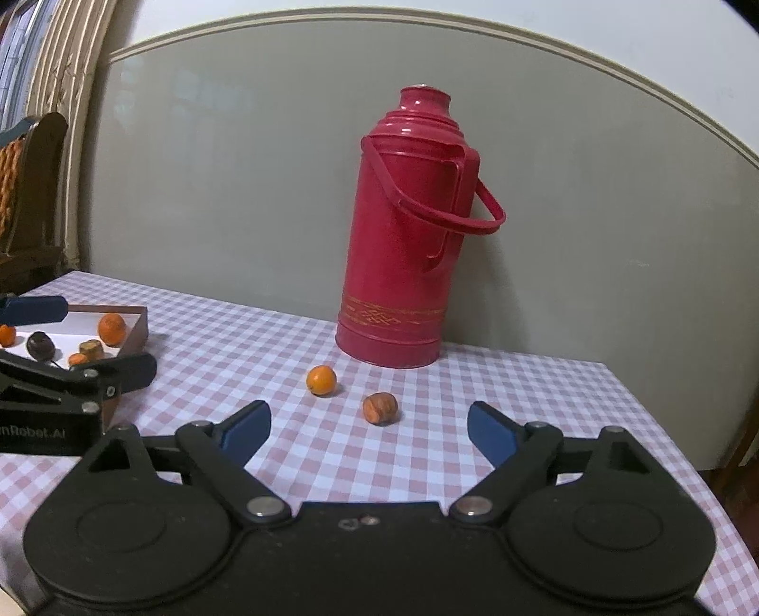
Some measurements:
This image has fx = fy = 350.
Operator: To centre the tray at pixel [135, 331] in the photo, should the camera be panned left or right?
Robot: Left.
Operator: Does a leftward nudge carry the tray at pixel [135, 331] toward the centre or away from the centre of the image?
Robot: Away from the centre.
